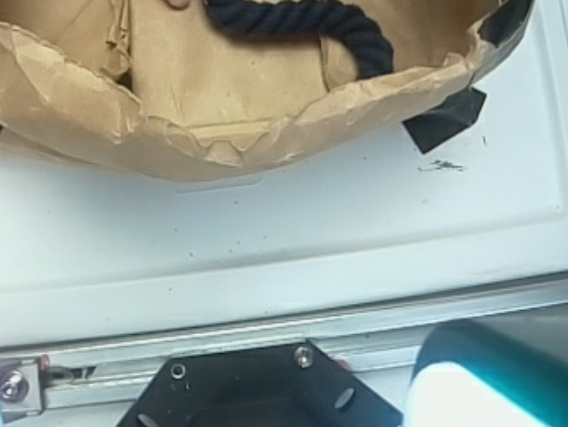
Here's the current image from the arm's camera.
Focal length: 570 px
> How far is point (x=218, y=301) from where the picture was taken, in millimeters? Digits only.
285
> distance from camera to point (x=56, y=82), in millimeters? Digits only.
159
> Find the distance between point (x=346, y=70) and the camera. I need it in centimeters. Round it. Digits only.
29
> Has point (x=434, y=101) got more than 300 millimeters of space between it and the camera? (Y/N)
N
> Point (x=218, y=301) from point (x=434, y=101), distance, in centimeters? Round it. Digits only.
15
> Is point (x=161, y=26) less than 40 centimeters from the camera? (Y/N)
Y
